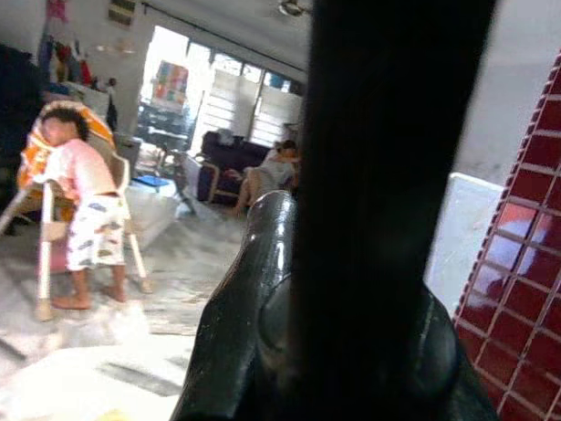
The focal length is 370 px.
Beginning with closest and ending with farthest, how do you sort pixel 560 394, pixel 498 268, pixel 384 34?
pixel 384 34 → pixel 560 394 → pixel 498 268

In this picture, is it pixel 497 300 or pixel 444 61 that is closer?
pixel 444 61

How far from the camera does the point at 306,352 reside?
0.194 ft

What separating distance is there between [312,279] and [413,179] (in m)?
0.02

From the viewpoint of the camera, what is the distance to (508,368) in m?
0.52

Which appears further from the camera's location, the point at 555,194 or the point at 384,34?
the point at 555,194

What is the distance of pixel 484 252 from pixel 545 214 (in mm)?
108

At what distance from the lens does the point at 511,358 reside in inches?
20.57

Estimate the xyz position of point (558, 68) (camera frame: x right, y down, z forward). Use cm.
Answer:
(41.4, -21.2, 54.3)

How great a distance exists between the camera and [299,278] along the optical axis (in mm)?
59

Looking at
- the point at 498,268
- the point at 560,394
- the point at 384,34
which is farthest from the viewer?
the point at 498,268

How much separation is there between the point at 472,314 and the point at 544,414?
14.9 centimetres

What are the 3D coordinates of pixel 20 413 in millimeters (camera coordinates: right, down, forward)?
(-790, 616, 1148)

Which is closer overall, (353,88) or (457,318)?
(353,88)

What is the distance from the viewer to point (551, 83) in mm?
550

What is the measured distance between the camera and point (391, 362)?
5.8 cm

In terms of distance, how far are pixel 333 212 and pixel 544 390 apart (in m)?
0.59

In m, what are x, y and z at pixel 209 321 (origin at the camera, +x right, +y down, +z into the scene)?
(-0.013, 0.021, 0.070)

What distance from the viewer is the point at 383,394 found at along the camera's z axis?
0.06m

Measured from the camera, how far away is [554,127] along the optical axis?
1.756ft

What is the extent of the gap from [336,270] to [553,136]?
0.63m

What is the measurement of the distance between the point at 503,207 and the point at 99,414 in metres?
1.31

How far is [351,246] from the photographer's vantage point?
55 millimetres
